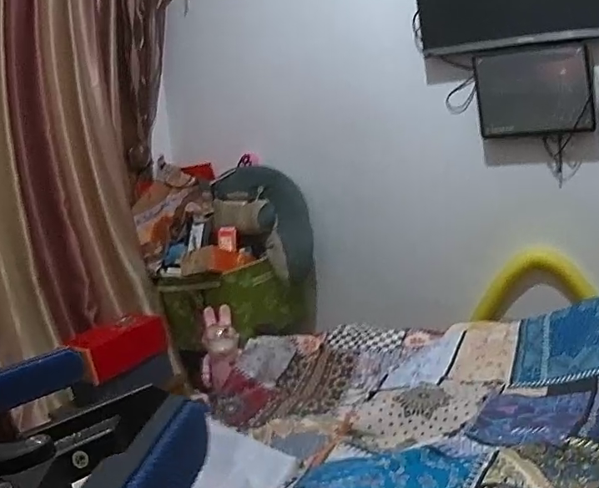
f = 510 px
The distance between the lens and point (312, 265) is 2.12 m.
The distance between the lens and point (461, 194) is 1.74 m.
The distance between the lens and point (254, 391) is 1.24 m.
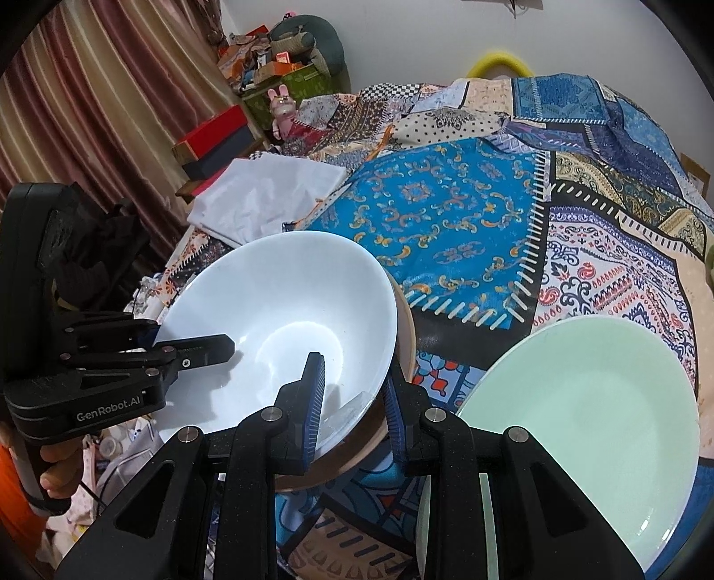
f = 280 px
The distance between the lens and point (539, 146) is 0.26 m.
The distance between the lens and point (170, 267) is 0.65 m.
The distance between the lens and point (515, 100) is 0.46 m.
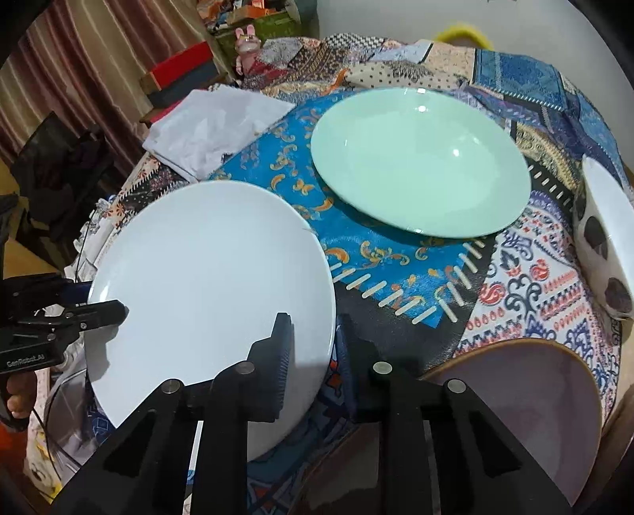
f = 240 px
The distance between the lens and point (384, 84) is 0.36 m.
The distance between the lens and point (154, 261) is 0.16 m.
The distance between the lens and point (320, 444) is 0.10 m.
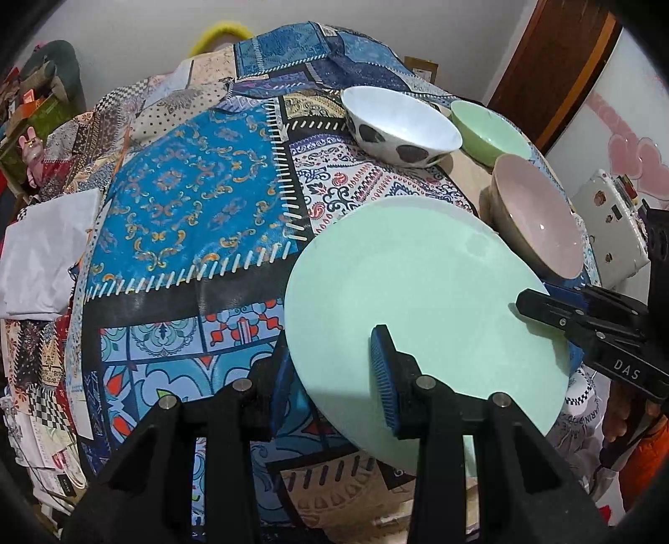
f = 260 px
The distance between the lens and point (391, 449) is 0.09 m.
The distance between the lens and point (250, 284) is 0.18 m.
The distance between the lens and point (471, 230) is 0.18 m.
